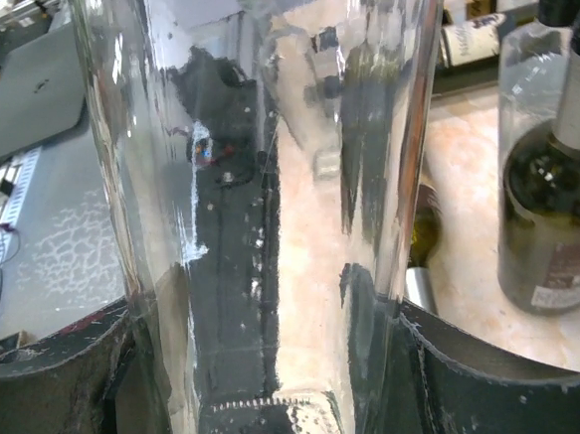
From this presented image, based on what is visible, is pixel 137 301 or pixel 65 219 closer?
pixel 137 301

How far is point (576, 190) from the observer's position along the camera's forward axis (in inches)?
9.19

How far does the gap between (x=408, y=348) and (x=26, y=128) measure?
1000 millimetres

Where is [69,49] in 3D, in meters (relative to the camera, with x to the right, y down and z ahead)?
(-0.521, -0.397, 0.993)

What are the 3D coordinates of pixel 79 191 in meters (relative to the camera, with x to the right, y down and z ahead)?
(-0.355, -0.044, 0.713)

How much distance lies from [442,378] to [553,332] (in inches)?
14.96

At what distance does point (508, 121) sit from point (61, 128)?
2.628ft

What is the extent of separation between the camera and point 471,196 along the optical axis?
0.463m

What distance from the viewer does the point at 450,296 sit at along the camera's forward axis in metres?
0.421

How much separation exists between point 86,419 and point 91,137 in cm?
80.5

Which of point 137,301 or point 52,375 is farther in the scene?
point 137,301

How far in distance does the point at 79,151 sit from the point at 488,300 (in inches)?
27.79

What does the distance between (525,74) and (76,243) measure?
622 mm

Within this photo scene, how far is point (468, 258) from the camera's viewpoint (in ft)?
1.421

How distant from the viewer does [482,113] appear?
0.507 m

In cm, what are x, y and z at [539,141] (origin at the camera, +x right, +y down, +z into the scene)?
(14.1, -4.3, 24.5)

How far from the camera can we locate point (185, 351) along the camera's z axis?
9.3 centimetres

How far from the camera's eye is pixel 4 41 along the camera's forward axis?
1217 millimetres

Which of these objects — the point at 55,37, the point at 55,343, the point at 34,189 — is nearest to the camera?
the point at 55,343

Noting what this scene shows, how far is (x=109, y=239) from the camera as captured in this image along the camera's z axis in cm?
62.6

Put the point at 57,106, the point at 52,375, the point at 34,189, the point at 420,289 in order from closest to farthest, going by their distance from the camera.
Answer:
the point at 52,375 → the point at 420,289 → the point at 34,189 → the point at 57,106

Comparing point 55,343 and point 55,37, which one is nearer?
point 55,343

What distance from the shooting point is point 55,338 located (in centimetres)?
8.5
